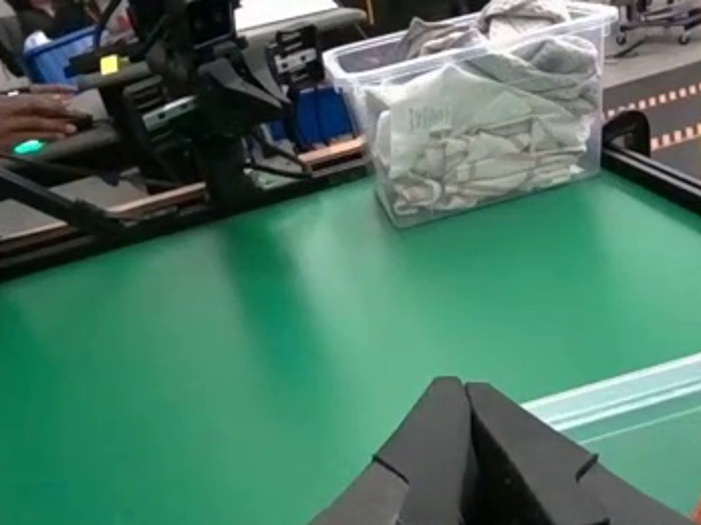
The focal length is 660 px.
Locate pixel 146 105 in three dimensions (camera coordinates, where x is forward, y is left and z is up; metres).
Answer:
(0.579, 0.174, 0.134)

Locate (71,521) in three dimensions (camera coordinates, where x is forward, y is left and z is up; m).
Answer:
(0.377, 0.159, -0.149)

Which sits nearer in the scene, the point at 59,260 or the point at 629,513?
the point at 629,513

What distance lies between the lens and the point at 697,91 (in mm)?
3490

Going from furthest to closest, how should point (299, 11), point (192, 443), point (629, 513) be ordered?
point (299, 11), point (192, 443), point (629, 513)

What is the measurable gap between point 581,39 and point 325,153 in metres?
0.36

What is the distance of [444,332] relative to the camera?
1.505 ft

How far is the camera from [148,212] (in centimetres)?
80.5

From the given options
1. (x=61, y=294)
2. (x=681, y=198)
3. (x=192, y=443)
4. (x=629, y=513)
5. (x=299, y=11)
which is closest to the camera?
(x=629, y=513)

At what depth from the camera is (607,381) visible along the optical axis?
0.37 m

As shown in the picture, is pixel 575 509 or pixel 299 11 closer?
pixel 575 509

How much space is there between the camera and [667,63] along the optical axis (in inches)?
163.03

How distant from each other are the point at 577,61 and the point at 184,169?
0.50 metres

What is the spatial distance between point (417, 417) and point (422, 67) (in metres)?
0.51

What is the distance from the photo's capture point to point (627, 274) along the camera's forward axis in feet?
1.51

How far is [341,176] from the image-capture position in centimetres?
77.6

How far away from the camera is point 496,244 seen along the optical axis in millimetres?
557

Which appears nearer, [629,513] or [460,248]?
[629,513]

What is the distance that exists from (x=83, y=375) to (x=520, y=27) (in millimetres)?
483

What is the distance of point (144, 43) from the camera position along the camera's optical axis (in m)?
0.63

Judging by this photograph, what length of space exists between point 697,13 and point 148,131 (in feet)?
17.28

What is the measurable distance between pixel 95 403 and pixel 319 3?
931mm

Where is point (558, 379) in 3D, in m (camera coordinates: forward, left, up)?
(0.386, -0.128, -0.071)
